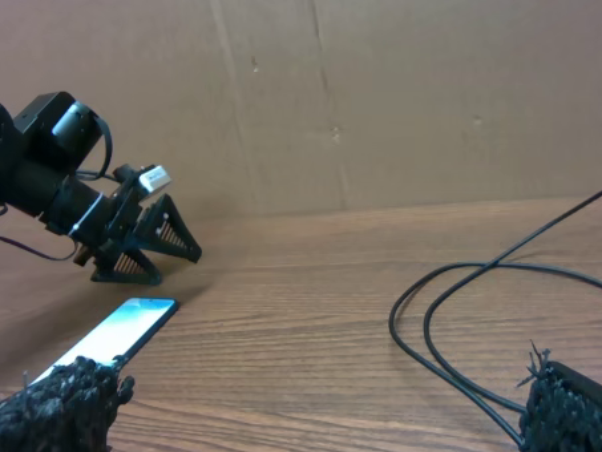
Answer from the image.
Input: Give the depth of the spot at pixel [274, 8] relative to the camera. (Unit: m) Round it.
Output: 0.56 m
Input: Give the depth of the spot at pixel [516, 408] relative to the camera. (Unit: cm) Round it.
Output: 28 cm
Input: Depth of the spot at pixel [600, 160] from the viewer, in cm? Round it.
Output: 51 cm
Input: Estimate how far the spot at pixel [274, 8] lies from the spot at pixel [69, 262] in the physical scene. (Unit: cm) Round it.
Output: 49 cm
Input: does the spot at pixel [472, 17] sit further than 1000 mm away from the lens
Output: no
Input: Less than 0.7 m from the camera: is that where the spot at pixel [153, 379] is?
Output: yes
